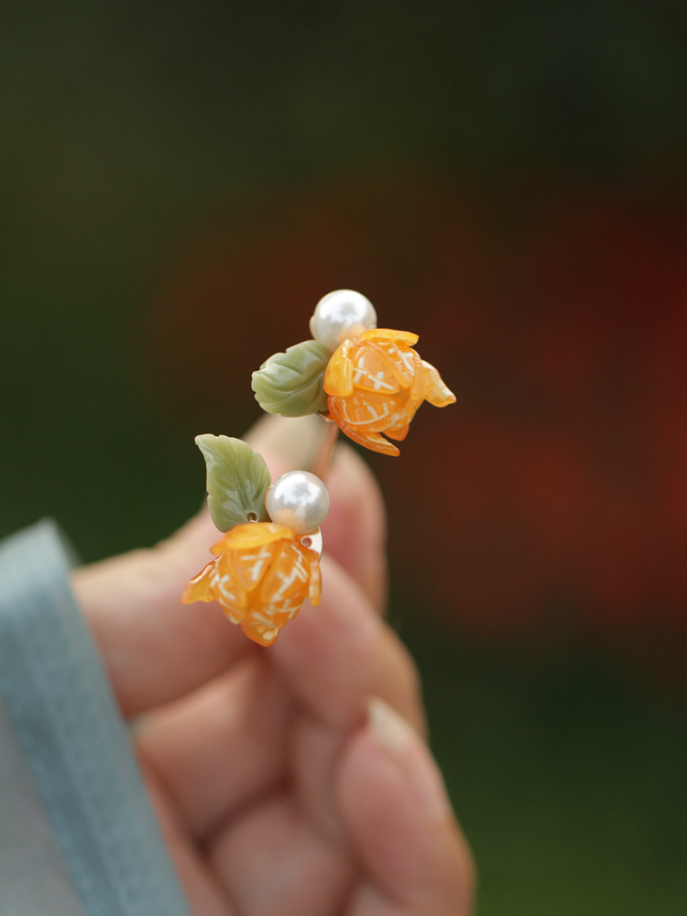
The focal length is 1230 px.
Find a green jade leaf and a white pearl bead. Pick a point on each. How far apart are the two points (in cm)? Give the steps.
Green jade leaf: pixel (234, 481), depth: about 14.5 cm
White pearl bead: pixel (342, 318), depth: about 14.9 cm
Offset across the image: about 2.3 cm
Depth offset = 14.9 - 14.5 = 0.4 cm
Straight-line distance = sqrt(offset across the image^2 + depth offset^2) = sqrt(2.3^2 + 0.4^2) = 2.3 cm
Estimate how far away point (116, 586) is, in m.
0.190
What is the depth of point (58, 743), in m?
0.181
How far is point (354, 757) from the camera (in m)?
0.199
